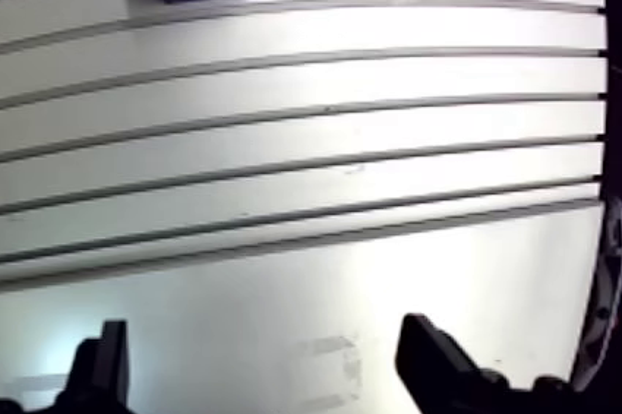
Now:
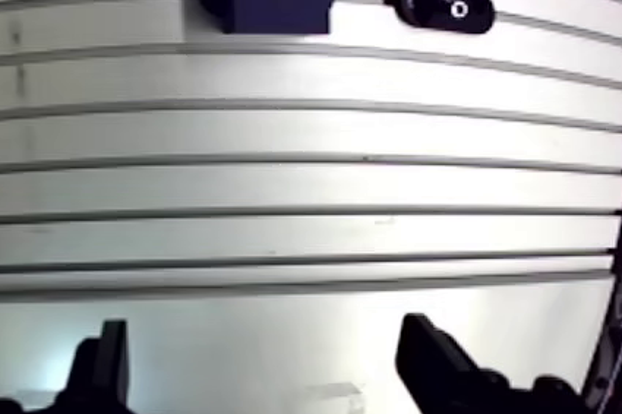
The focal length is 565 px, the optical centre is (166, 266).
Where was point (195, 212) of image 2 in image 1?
[162, 183]
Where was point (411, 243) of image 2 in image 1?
[386, 189]
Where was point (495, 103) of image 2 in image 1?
[454, 39]
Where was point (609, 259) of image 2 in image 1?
[596, 186]
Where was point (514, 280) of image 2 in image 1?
[498, 216]
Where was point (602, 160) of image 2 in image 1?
[575, 86]
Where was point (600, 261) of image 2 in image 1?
[587, 189]
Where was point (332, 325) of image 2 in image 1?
[316, 280]
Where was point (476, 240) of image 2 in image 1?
[453, 180]
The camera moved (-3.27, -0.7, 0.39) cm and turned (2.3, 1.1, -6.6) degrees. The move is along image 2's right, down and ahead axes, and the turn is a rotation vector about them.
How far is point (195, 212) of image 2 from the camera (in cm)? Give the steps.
Same point in image 1: (162, 183)
Lens distortion: small
With the camera's turn undone = (162, 183) rotated by (-2.3, -1.1, 6.6) degrees = (159, 205)
Shift in x = 159 - 195 = -36 px
Pixels from centre = 159 - 166 = -7 px
Depth = (focal length · move right - pixels from centre · move ahead) / shift = (565 · (-3.27) - (-7) · 0.39) / (-36) = (-1847.55 - (-2.73)) / (-36) = -1844.82 / (-36) = 51.2 cm
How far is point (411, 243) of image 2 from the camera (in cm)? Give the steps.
Same point in image 1: (386, 189)
Lens distortion: too large to triangulate
Estimated depth ≈ 52.6 cm
